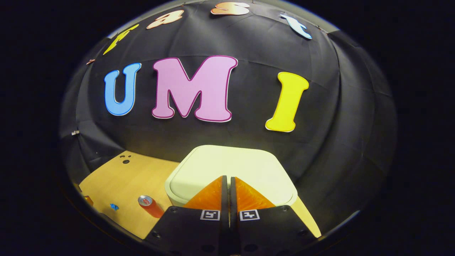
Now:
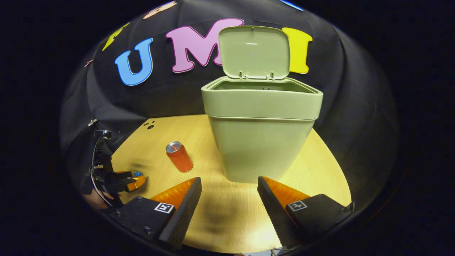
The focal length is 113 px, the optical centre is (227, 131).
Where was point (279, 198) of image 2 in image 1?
on the gripper
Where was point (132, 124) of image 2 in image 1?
[109, 150]
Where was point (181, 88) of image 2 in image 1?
[158, 133]
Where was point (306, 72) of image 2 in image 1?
[291, 129]
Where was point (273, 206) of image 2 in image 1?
on the gripper
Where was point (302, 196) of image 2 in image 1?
on the gripper
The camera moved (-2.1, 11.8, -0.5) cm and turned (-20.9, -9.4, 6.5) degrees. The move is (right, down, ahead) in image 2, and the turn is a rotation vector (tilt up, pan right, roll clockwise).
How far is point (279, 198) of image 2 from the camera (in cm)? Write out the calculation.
In image 1: it moves with the camera, so can't triangulate
Estimated depth ≈ 8.3 cm
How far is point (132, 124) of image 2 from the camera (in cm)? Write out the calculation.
In image 1: (109, 150)
Lens distortion: too large to triangulate
Estimated depth ≈ 68.4 cm
